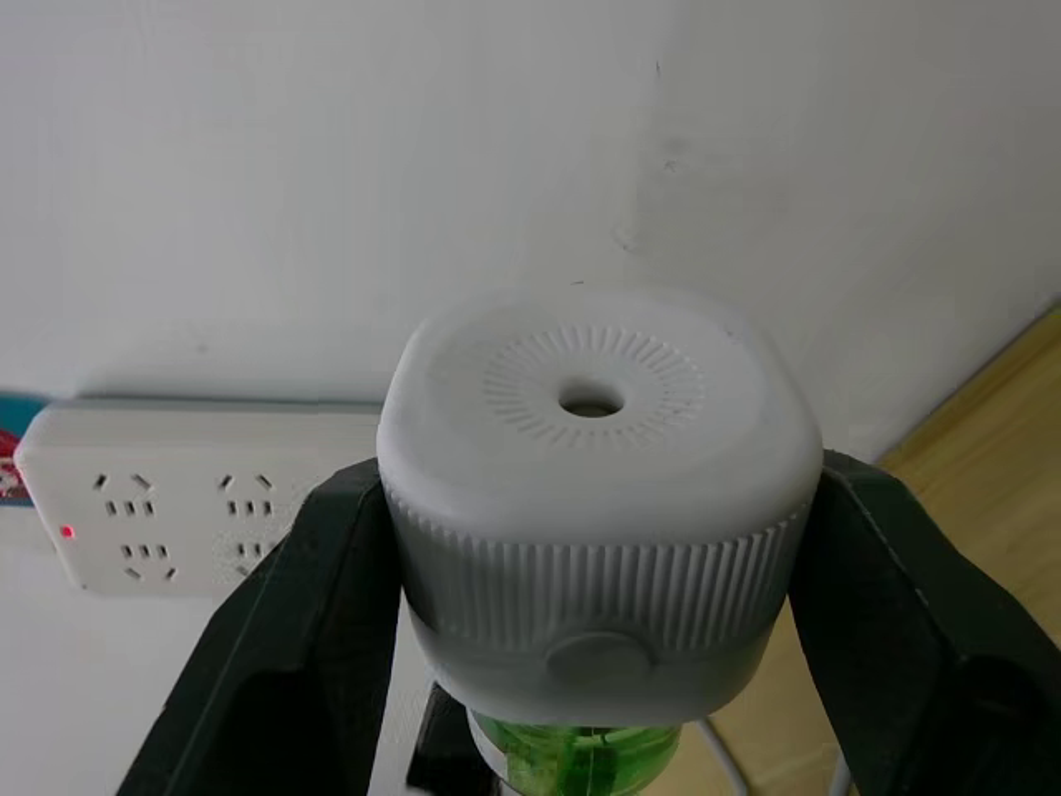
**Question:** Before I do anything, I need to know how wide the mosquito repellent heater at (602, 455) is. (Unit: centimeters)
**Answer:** 5.1 centimeters

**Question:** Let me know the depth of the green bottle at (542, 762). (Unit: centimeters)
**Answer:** 10.1 centimeters

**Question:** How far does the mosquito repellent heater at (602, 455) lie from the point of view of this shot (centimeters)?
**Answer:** 7.5 centimeters

